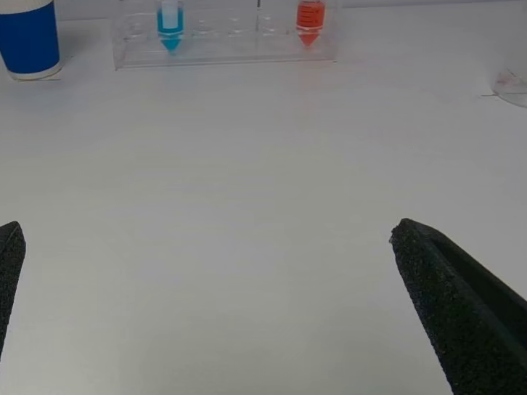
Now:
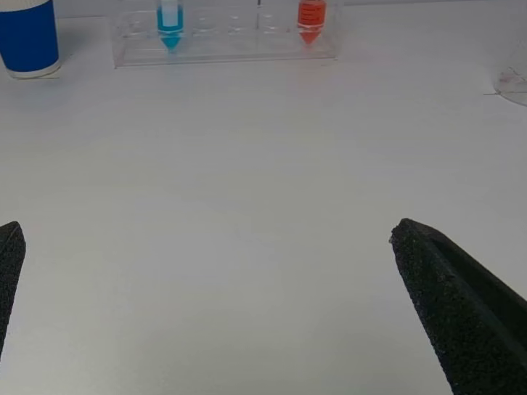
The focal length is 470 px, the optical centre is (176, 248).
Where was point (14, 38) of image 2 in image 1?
[16, 40]
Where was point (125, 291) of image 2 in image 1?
[126, 290]
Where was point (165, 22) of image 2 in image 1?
[166, 25]
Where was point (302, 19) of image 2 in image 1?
[301, 22]
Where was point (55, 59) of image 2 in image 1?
[56, 61]
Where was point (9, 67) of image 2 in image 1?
[10, 69]
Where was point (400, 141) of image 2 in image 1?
[398, 142]
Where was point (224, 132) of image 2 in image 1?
[224, 133]
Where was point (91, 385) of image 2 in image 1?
[92, 383]
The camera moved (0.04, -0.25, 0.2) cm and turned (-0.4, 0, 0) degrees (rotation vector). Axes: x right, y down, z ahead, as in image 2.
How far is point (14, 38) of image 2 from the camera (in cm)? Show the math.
In image 1: (16, 40)
Lens distortion: small
Corrected for the turn = (16, 40) rotated by (0.4, 0, 0) degrees = (16, 36)
Parallax in x = 16 - 14 = 2 px, too small to triangulate
Depth ≈ 46.5 cm
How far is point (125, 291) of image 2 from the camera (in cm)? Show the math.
In image 1: (126, 290)
Lens distortion: small
Corrected for the turn = (126, 290) rotated by (0.4, 0, 0) degrees = (126, 287)
Parallax in y = 287 - 291 = -4 px, too small to triangulate
Depth ≈ 27.9 cm
